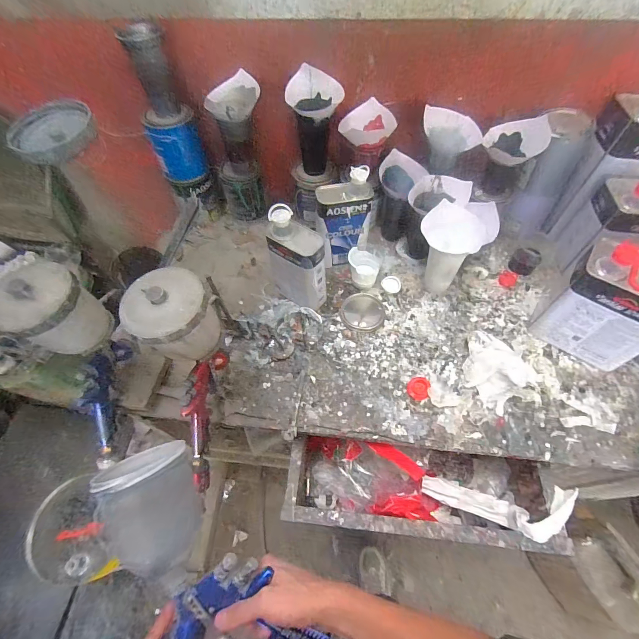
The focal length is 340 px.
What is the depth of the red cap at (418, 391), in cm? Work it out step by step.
Opposite edges: (418, 376), (418, 402)
Real size ≈ 4.8 cm
Size in pixels = 402 - 376 = 26 px
Distance = focal length × real size / size in pixels = 340 × 4.8 / 26 = 62.8 cm
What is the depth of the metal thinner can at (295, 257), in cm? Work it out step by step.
Opposite edges: (288, 205), (292, 301)
Real size ≈ 19.4 cm
Size in pixels = √((292 - 288)² + (301 - 205)²) = 96 px
Distance = focal length × real size / size in pixels = 340 × 19.4 / 96 = 68.7 cm
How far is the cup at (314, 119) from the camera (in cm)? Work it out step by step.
Opposite edges: (330, 75), (305, 173)
Real size ≈ 22.1 cm
Size in pixels = √((330 - 305)² + (173 - 75)²) = 101 px
Distance = focal length × real size / size in pixels = 340 × 22.1 / 101 = 74.4 cm
